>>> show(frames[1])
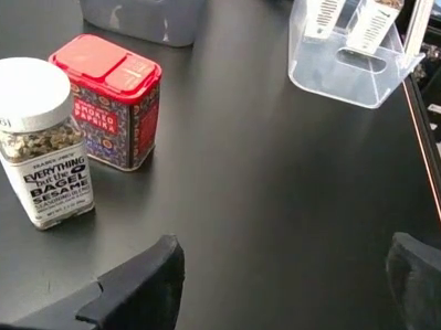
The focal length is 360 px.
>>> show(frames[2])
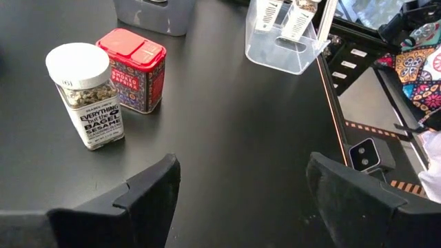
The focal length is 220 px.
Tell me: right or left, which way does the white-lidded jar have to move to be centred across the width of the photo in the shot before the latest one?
right
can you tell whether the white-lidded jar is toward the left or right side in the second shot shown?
left
